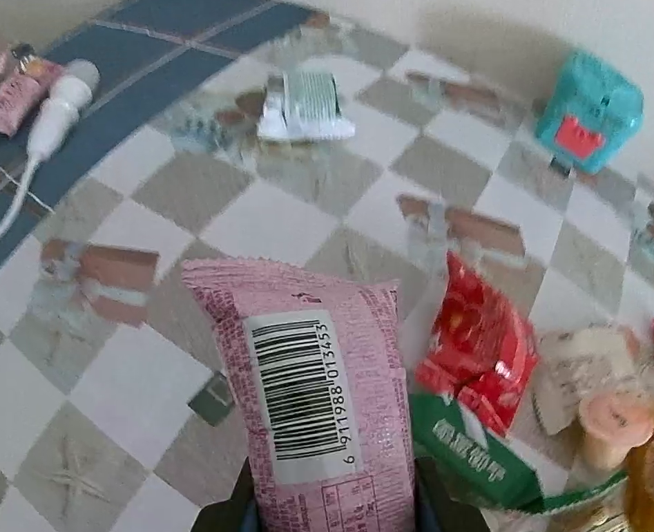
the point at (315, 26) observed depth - 413mm.
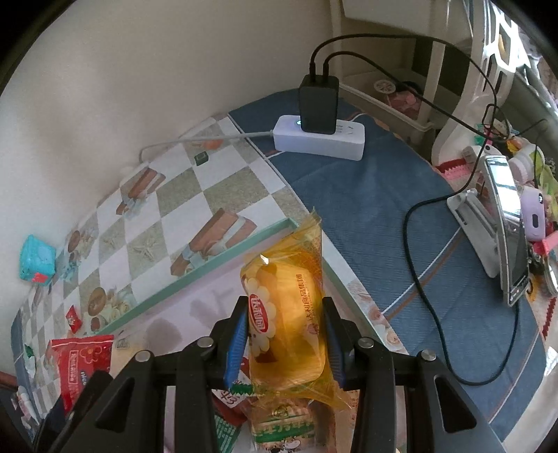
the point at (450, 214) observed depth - 196mm.
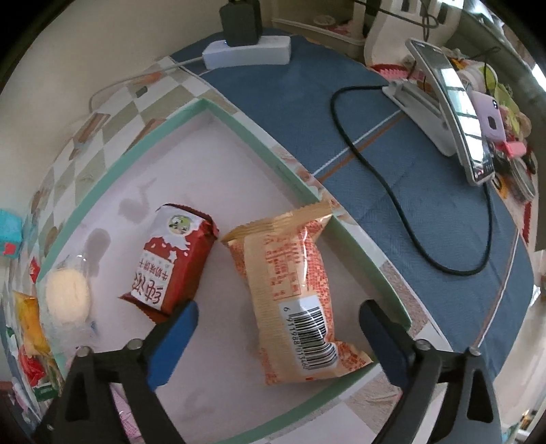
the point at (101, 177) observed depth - 133mm.
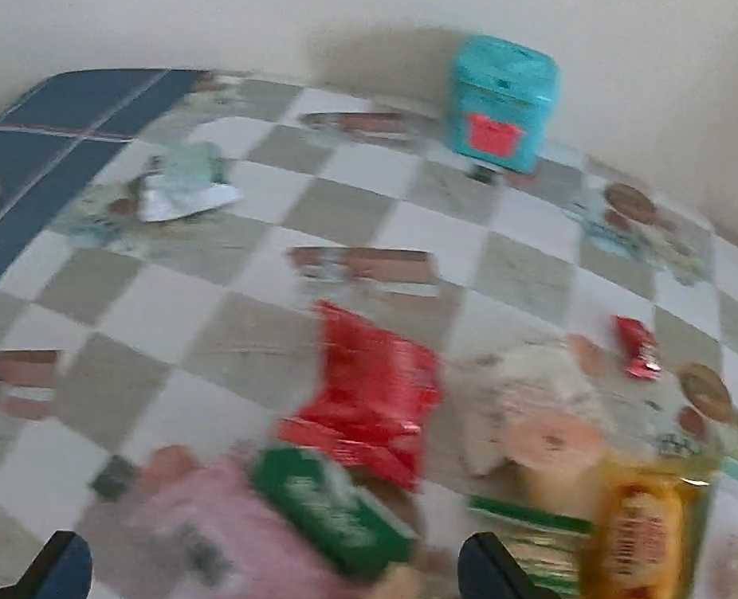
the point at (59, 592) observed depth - 71mm.
